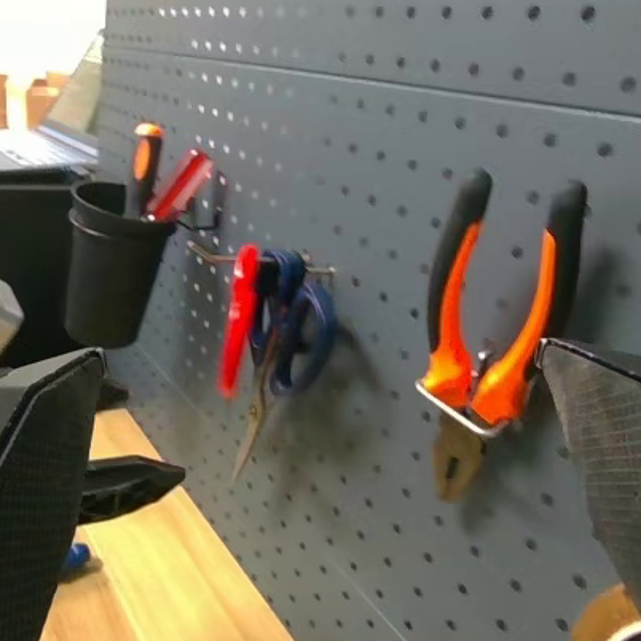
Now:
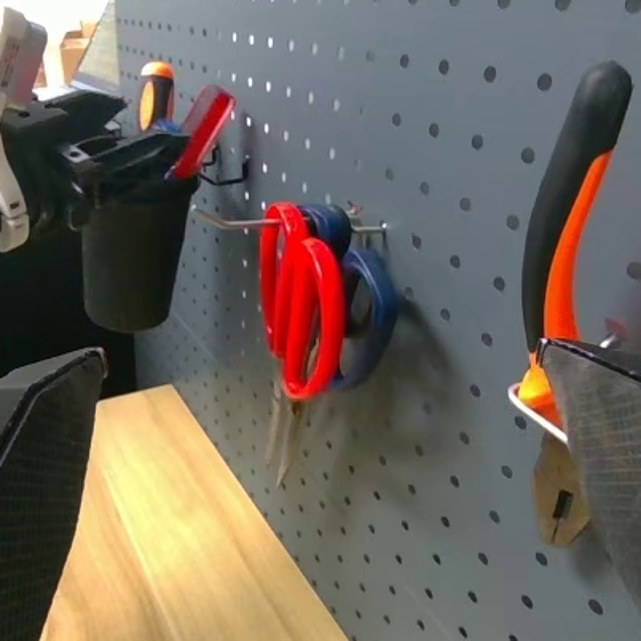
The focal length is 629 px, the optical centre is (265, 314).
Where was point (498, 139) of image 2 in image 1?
[415, 210]
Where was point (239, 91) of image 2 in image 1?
[216, 155]
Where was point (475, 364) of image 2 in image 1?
[395, 374]
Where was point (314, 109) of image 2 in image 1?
[280, 176]
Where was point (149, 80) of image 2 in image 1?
[144, 139]
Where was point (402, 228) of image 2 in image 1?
[345, 271]
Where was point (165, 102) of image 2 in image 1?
[156, 159]
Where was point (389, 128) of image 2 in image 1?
[339, 196]
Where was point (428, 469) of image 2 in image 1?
[356, 462]
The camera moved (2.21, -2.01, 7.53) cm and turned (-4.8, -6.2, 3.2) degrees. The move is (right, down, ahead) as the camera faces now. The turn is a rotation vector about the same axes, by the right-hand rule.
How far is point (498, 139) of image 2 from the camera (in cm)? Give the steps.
Same point in image 1: (415, 210)
Lens distortion: small
Corrected for the turn = (415, 210) rotated by (4.8, 6.2, -3.2) degrees = (485, 140)
Shift in x = 485 - 498 = -13 px
Pixels from centre = 485 - 265 = 220 px
Depth = (focal length × move right - pixels from centre × move ahead) / shift = (629 × 2.21 - 220 × 7.53) / (-13) = (1390.09 - 1656.6) / (-13) = -266.51 / (-13) = 20.5 cm
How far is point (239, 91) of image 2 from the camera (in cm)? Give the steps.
Same point in image 1: (216, 155)
Lens distortion: small
Corrected for the turn = (216, 155) rotated by (4.8, 6.2, -3.2) degrees = (273, 99)
Shift in x = 273 - 239 = 34 px
Pixels from centre = 273 - 265 = 8 px
Depth = (focal length × move right - pixels from centre × move ahead) / shift = (629 × 2.21 - 8 × 7.53) / 34 = (1390.09 - 60.24) / 34 = 1329.85 / 34 = 39.1 cm
